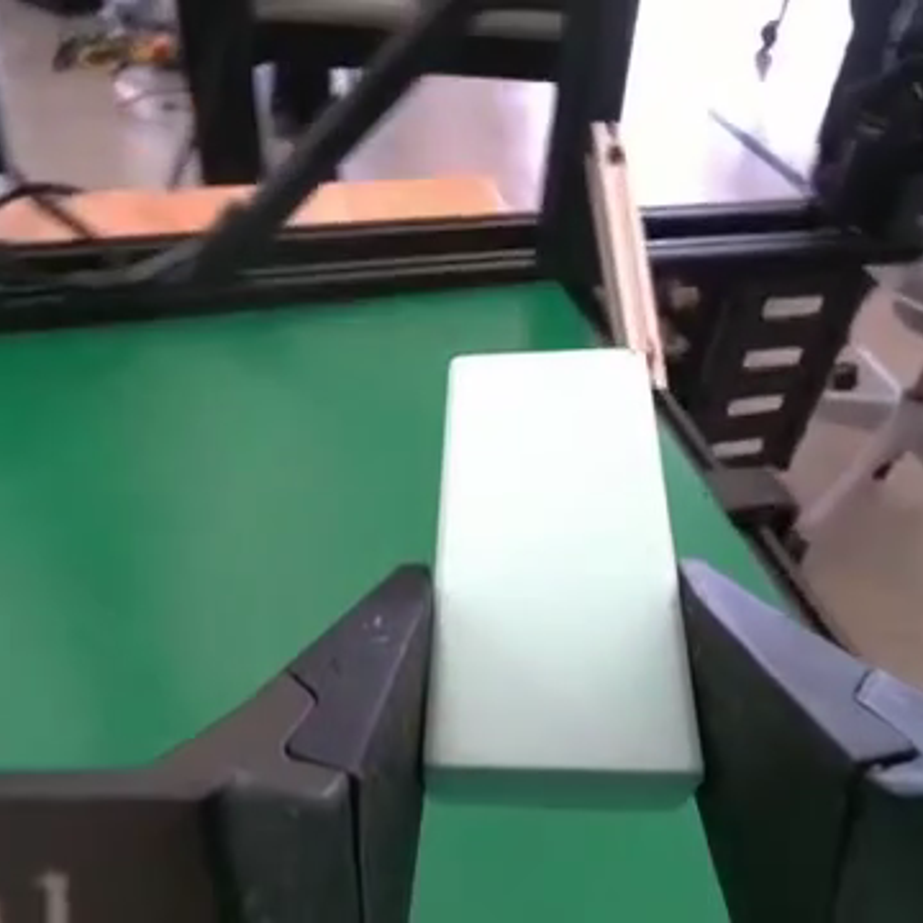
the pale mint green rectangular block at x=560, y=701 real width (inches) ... 1.1
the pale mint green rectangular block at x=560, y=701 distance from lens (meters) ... 0.089
